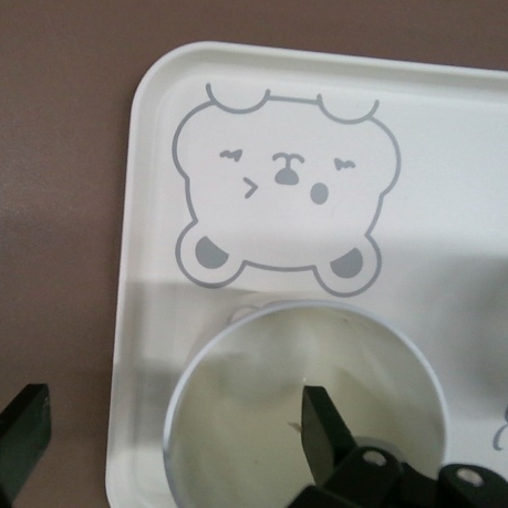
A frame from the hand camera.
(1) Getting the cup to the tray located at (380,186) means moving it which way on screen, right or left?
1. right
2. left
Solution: 1
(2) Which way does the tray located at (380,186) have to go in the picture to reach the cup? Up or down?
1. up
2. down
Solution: 2
